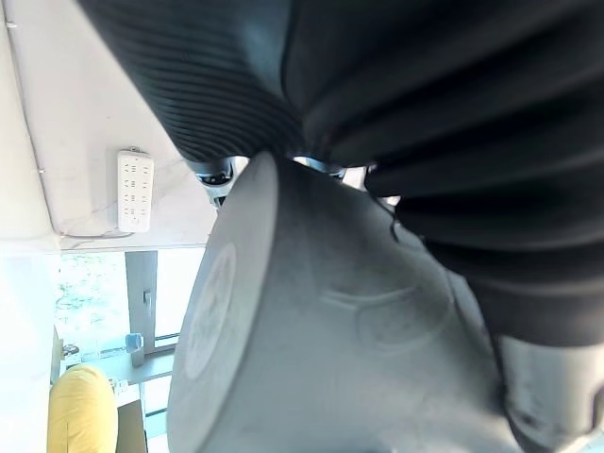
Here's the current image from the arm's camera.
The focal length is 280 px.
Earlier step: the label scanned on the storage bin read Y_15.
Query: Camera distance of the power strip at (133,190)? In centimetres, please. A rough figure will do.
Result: About 69cm from the camera.
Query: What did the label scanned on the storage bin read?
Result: Y_15
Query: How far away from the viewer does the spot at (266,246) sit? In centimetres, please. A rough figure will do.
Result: Its depth is about 7cm.
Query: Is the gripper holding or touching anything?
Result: A large, smooth grey object is right by the black ribbed fingers, but it isn't clear whether they are gripping it.
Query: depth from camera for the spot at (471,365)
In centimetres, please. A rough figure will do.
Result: The depth is 7cm.
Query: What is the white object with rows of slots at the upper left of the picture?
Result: A power strip
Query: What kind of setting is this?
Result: Indoors, in a bright room with a window
